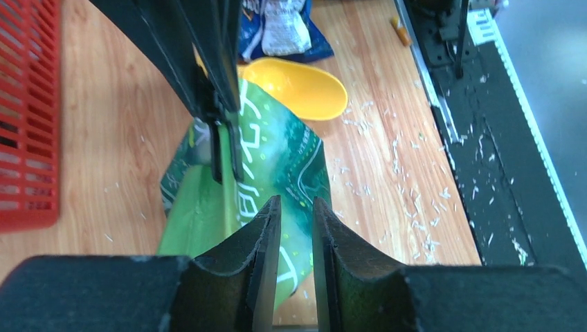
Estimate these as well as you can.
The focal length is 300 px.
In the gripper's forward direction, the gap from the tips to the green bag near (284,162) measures 0.08 metres.
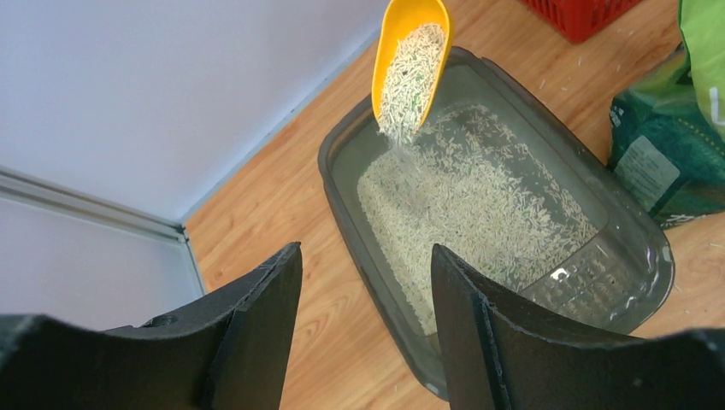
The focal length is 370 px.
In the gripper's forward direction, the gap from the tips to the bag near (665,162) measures 0.13 metres.
